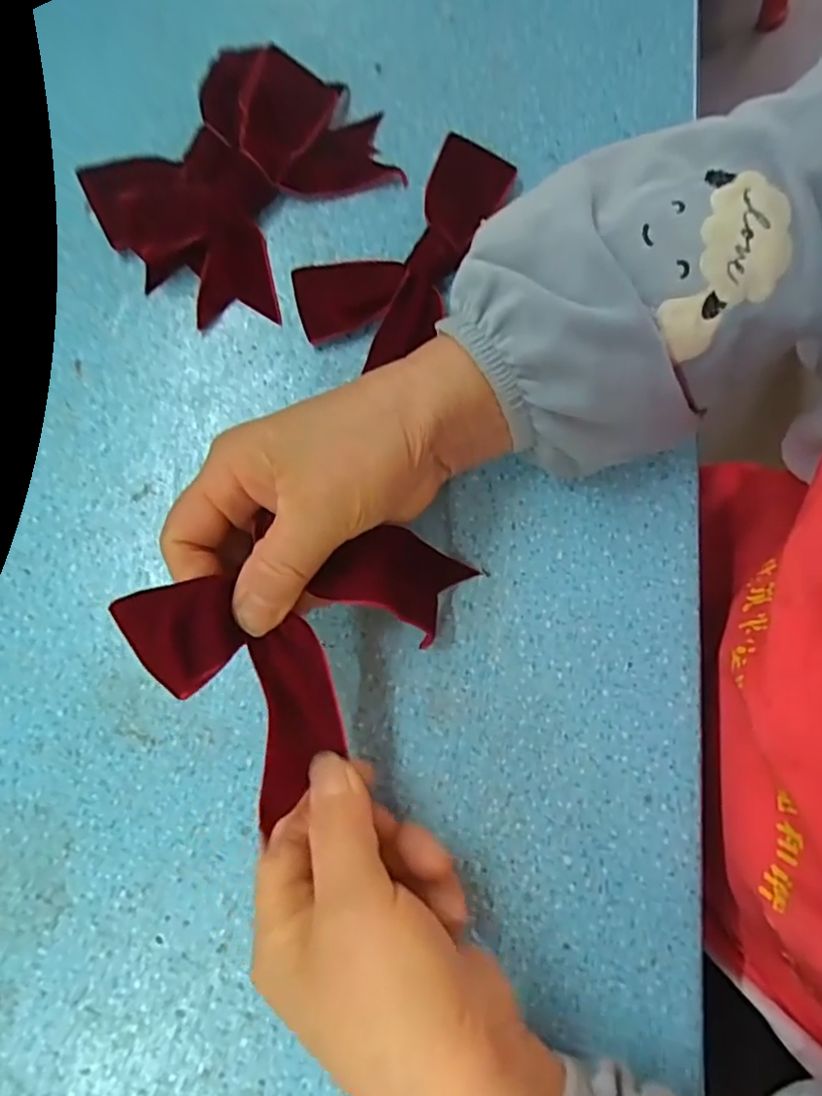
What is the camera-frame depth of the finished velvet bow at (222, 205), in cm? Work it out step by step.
Edge pixels: (138, 258), (346, 87)
Real span parallel to the image plane ≈ 13.4 cm
Span in the image = sqrt((346 - 138)^2 + (258 - 87)^2) = 269 px
Focal length ≈ 640 px
Depth = focal length * real span / span in the image = 640 * 13.4 / 269 = 31.9 cm
